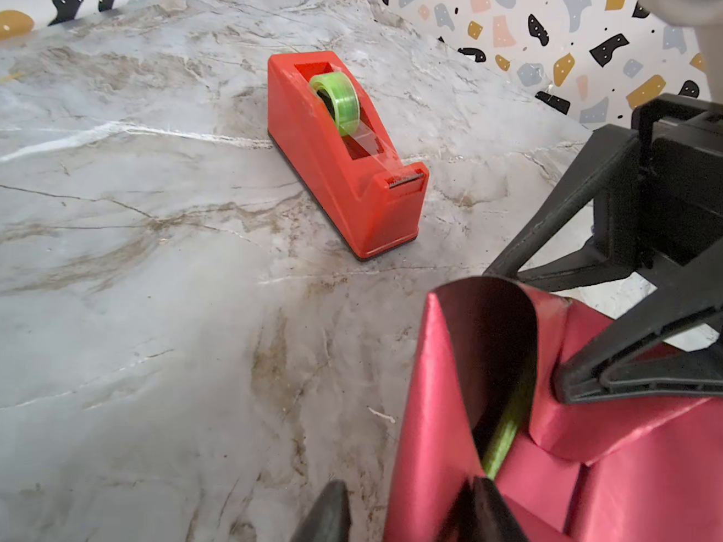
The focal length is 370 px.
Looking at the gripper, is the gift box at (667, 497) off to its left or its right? I'm going with right.
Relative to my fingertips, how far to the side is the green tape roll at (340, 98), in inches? Best guess: 1.9 inches to the left.
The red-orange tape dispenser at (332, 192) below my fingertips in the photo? No.
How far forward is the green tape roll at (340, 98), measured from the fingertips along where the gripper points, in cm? 23.4 centimeters forward.
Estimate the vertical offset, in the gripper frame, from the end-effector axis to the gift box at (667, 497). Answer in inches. The up/down offset of the gift box at (667, 497) from the tool axis, in the tool frame, is 1.3 inches down.
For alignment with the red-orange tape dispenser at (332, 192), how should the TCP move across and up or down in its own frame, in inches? Move 2.2 inches to the left and 1.1 inches up.
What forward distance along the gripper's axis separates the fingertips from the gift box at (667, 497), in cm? The gift box at (667, 497) is 2.7 centimeters ahead.
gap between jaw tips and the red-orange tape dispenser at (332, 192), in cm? Around 22.8 centimeters, I'd say.
